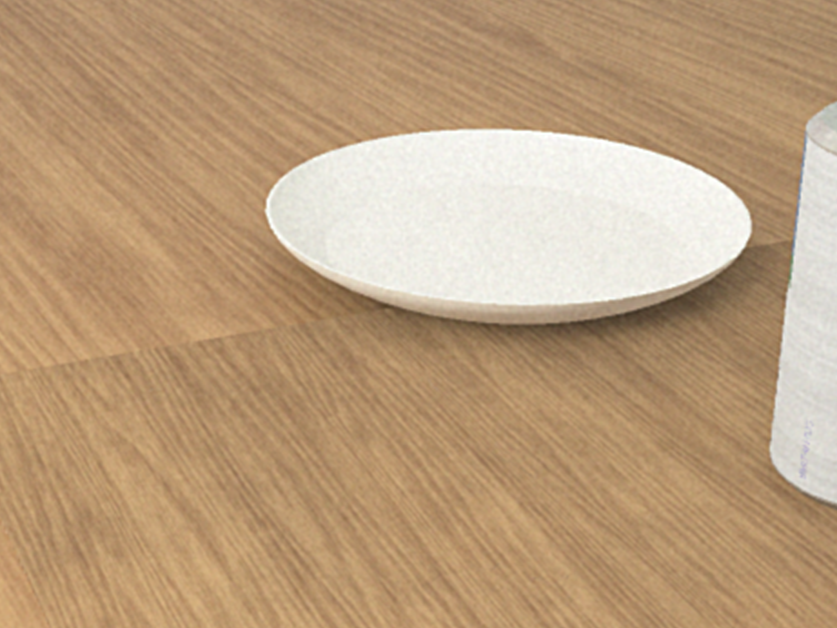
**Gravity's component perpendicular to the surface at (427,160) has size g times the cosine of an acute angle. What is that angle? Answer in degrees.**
36°

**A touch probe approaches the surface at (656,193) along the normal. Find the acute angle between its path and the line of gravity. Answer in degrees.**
32°

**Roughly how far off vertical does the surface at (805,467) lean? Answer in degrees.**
0°

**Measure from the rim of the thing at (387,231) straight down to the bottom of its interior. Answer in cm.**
1.9cm

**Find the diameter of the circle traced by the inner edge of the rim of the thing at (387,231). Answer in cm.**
20.1cm

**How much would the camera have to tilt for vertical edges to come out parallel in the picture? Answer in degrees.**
24°

